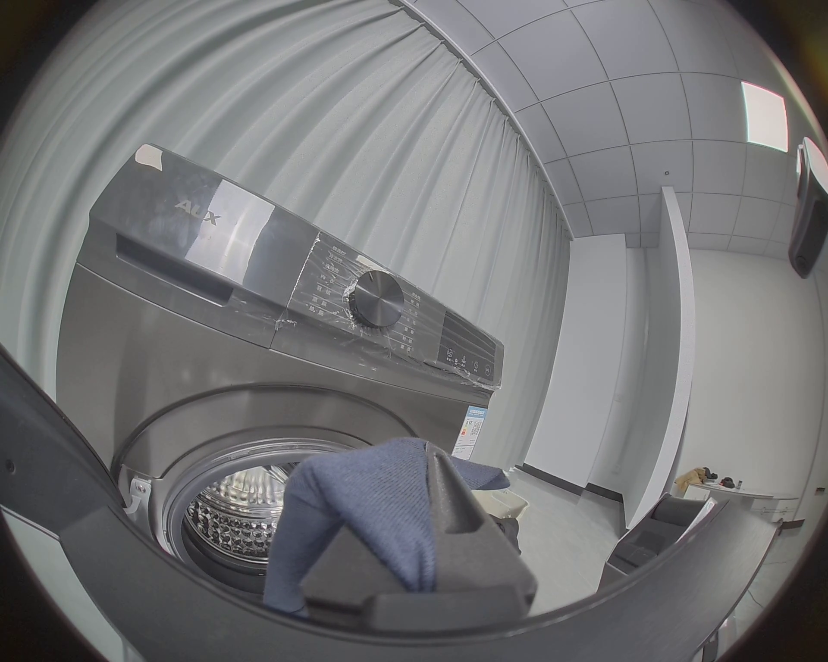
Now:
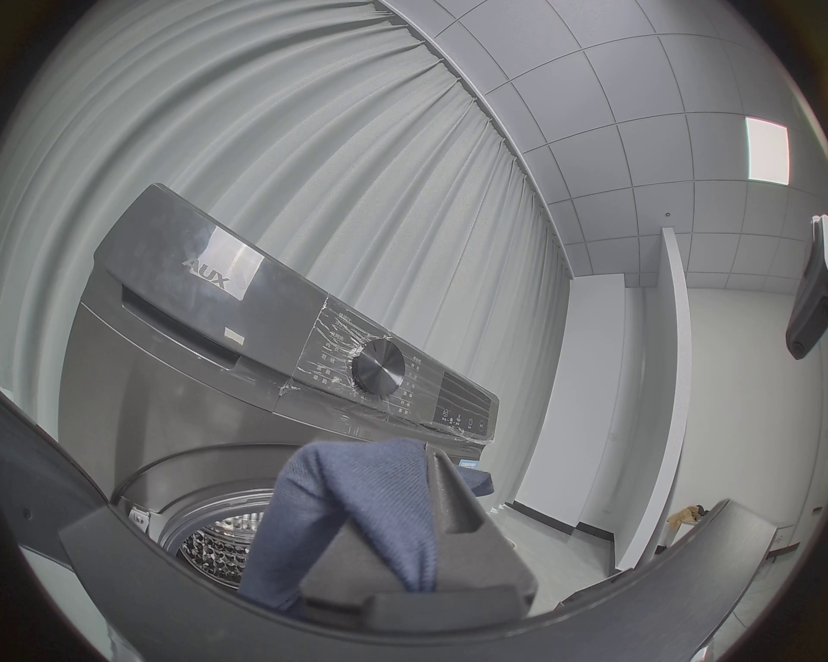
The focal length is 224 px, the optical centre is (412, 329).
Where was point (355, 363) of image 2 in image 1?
[352, 295]
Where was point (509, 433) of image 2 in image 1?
[515, 395]
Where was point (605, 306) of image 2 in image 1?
[607, 266]
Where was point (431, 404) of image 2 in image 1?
[434, 342]
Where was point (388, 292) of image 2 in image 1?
[385, 255]
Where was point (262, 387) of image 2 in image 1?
[257, 322]
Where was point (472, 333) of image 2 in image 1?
[473, 294]
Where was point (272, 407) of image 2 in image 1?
[268, 343]
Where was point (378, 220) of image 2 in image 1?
[369, 183]
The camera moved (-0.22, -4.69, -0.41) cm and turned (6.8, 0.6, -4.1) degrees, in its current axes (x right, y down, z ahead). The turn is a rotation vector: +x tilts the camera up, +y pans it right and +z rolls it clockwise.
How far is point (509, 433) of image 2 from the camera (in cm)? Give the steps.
Match in image 1: (515, 395)
Lens distortion: too large to triangulate
Depth by eye ≈ 154.3 cm
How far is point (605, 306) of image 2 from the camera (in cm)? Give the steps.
Match in image 1: (607, 266)
Lens distortion: too large to triangulate
Depth by eye ≈ 216.8 cm
